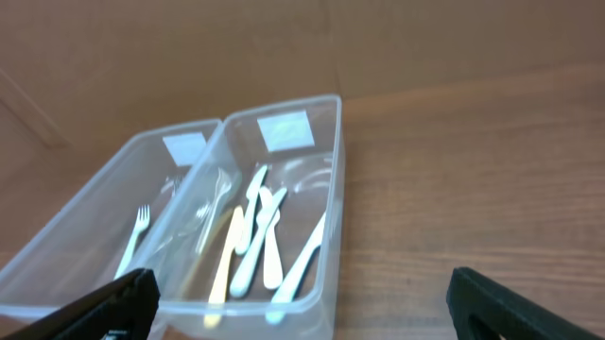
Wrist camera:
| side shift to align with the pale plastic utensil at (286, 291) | 0.6 inches left |
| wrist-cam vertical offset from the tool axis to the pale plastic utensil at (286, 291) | 7.2 inches down |
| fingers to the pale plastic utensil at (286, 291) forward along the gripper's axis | 6.7 inches |
